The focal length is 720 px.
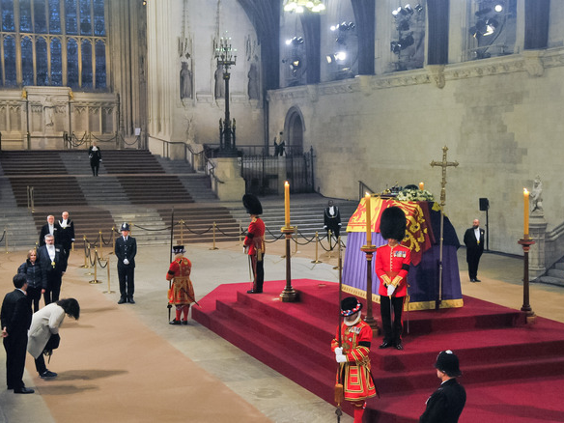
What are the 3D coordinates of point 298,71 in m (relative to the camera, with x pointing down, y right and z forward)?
(-6.19, 0.75, 32.11)

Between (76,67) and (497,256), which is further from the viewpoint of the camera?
(76,67)

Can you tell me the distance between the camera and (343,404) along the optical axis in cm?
814

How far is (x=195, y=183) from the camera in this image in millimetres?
29237

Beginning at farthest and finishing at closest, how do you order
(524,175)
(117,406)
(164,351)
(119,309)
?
(524,175) → (119,309) → (164,351) → (117,406)

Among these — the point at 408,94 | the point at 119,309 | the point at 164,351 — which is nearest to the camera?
the point at 164,351

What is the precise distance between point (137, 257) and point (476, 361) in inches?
492

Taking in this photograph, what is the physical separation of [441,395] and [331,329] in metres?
3.93

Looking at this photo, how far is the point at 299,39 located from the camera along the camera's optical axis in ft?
104

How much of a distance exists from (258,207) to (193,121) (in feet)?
71.6

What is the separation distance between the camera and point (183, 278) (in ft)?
39.2

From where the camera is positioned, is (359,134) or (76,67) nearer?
(359,134)

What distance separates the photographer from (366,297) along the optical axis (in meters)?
9.70

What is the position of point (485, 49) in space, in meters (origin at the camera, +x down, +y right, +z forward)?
(-4.83, 6.07, 21.69)

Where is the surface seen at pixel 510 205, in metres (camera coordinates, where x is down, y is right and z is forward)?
(-0.18, 6.47, 20.59)

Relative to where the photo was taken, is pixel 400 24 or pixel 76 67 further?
pixel 76 67

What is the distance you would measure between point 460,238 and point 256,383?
15252 mm

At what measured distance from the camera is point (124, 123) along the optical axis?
38.1 m

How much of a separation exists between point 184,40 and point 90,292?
66.3 ft

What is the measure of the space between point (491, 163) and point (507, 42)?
3532 millimetres

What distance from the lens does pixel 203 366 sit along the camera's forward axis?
980 cm

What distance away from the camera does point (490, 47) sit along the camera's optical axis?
21.6m

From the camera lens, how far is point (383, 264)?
8665 millimetres
